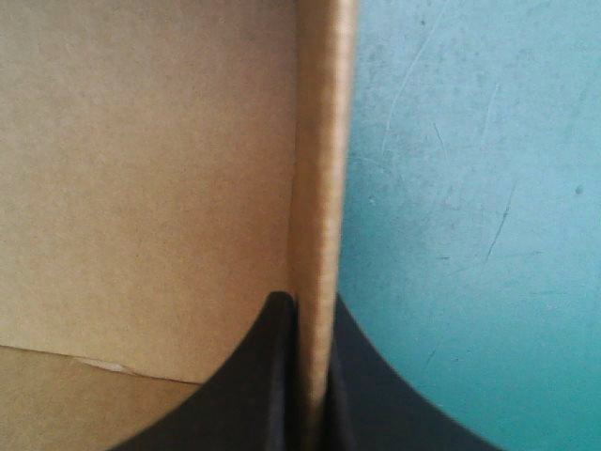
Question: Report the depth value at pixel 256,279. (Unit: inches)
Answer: 7.4 in from the camera.

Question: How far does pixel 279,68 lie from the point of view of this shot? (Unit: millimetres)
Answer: Around 162 mm.

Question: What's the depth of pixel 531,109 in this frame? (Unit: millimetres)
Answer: Its depth is about 232 mm.

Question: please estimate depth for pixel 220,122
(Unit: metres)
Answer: Around 0.171 m.

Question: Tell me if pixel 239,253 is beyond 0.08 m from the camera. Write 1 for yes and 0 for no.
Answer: 1

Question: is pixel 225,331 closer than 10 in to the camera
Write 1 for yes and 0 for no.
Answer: 1

